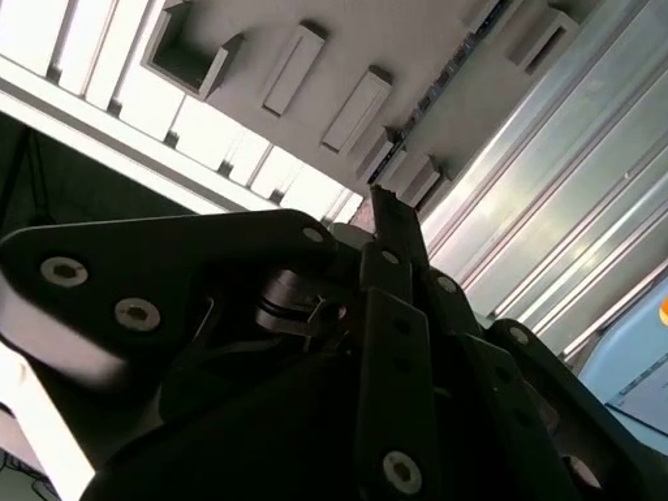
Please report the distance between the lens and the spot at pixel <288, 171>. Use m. Approx. 0.359 metres
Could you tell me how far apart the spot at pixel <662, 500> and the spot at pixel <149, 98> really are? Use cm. Approx. 33.6 centimetres
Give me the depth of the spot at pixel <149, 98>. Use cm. Approx. 33.5 centimetres
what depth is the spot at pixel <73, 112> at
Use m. Approx. 0.342 metres
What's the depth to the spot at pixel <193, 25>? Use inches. Approx. 12.0 inches
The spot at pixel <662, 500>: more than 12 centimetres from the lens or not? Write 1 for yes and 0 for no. 0
